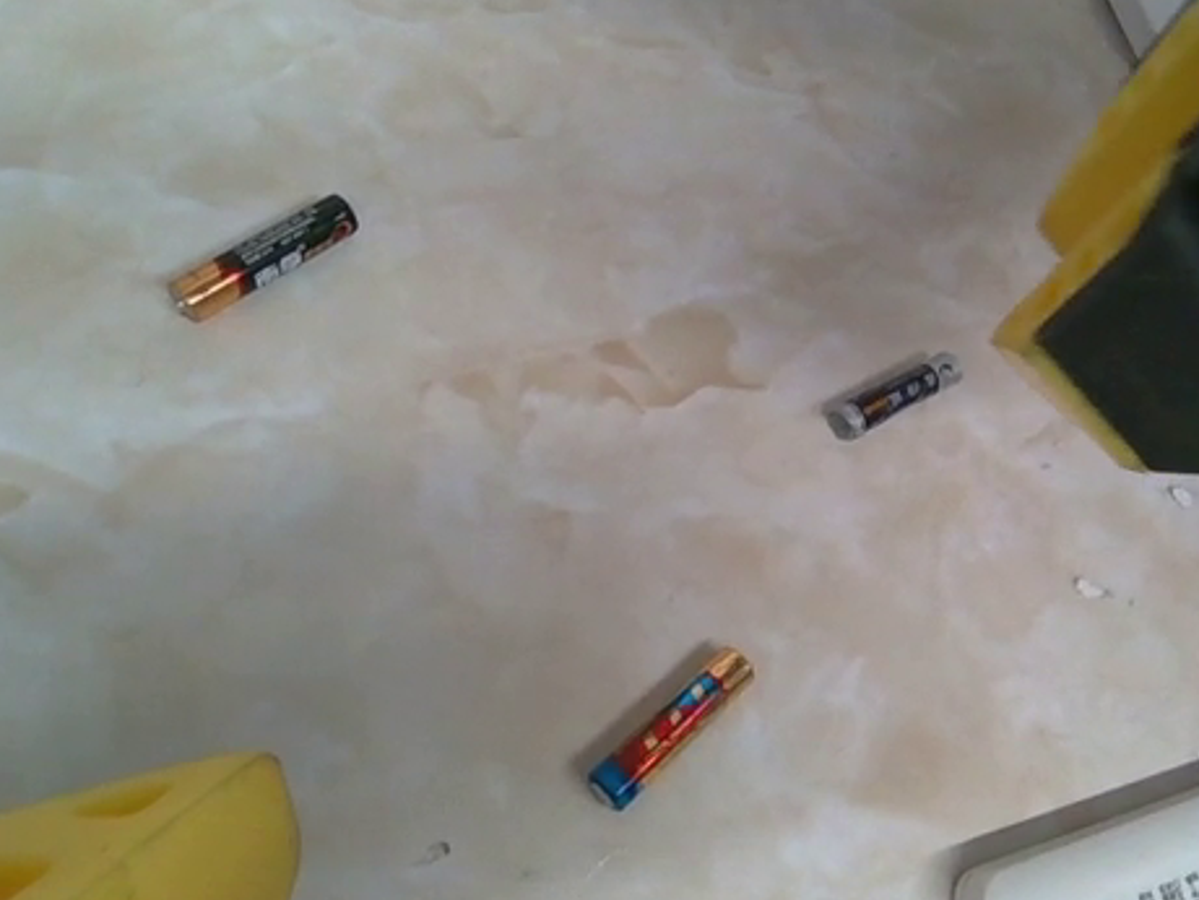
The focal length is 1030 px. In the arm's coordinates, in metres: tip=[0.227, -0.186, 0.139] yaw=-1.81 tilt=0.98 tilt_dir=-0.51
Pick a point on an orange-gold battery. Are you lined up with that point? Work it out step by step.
Orange-gold battery: at (316, 227)
Going straight down, the gripper lands at: (506, 888)
Offset right in the image ≈ -0.061 m
Offset up in the image ≈ 0.136 m
Image right, in the arm's axes = (cos(yaw), sin(yaw)) = (cos(-1.81), sin(-1.81)) = (-0.237, -0.972)
Image up, in the arm's axes = (-sin(yaw), cos(yaw)) = (0.972, -0.237)
Move = offset right × image right + offset up × image up = -0.061 × (-0.237, -0.972) + 0.136 × (0.972, -0.237) = (0.147, 0.027) m
Target = tip + move = (0.227, -0.186) + (0.147, 0.027) = (0.374, -0.159) m
Distance to move = √(0.147² + 0.027²) = 0.149 m
Lined up (within 0.02 m)? 0.149 ≥ 0.02, so no
